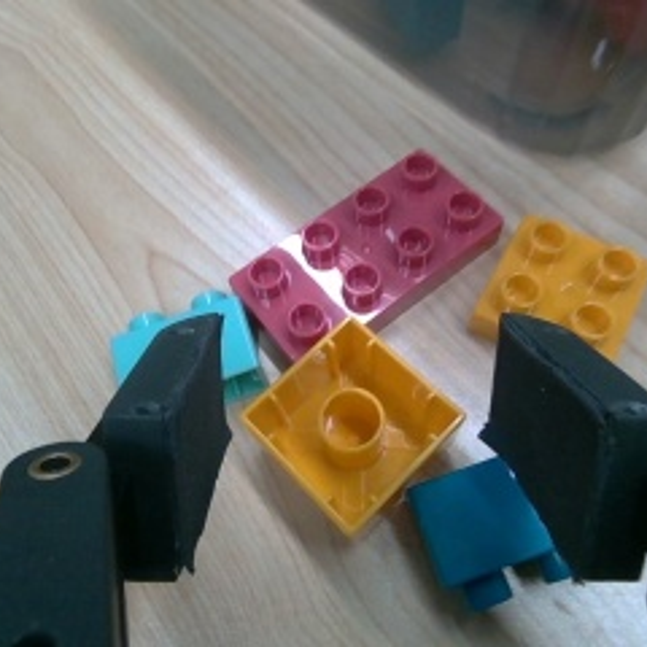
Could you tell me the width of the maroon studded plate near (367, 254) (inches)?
1.3 in

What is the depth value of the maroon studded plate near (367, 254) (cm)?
14.3 cm

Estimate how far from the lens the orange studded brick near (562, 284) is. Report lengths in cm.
13.6 cm

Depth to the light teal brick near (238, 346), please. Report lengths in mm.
129 mm

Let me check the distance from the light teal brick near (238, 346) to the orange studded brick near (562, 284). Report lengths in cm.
7.6 cm

